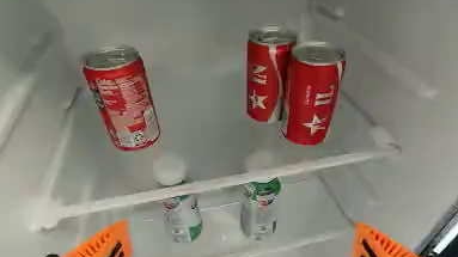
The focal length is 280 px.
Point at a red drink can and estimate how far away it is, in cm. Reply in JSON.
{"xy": [270, 43], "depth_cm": 30.5}
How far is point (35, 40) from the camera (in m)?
0.33
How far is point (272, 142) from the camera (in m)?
0.37
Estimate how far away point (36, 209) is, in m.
0.27
